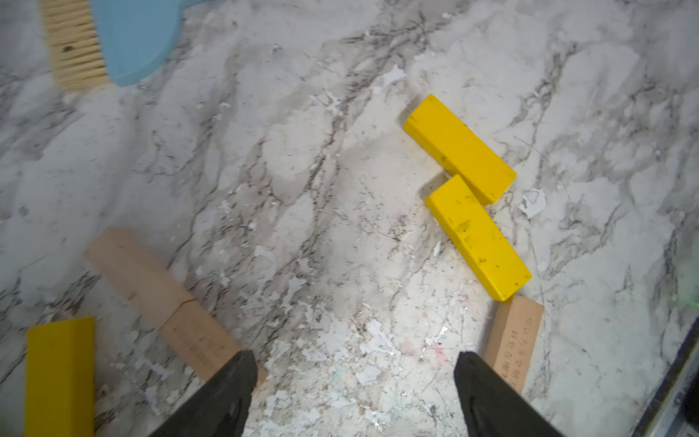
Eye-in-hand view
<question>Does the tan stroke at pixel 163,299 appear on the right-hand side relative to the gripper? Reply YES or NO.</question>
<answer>NO</answer>
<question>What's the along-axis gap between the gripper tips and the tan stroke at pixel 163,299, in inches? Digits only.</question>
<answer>3</answer>
